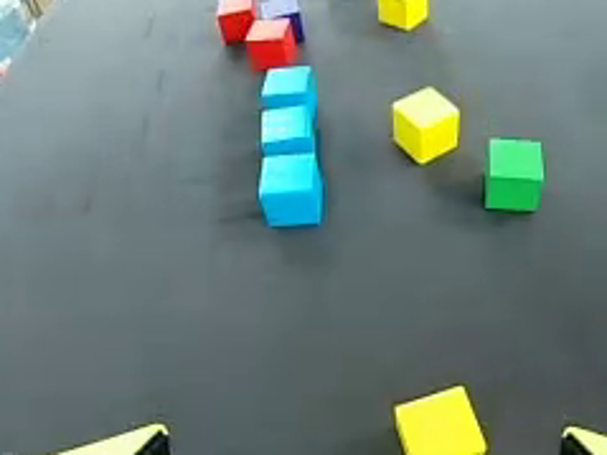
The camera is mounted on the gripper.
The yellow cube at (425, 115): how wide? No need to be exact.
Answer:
The breadth of the yellow cube at (425, 115) is about 4 centimeters.
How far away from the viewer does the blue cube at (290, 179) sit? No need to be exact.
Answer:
The range from the camera to the blue cube at (290, 179) is 29 centimeters.
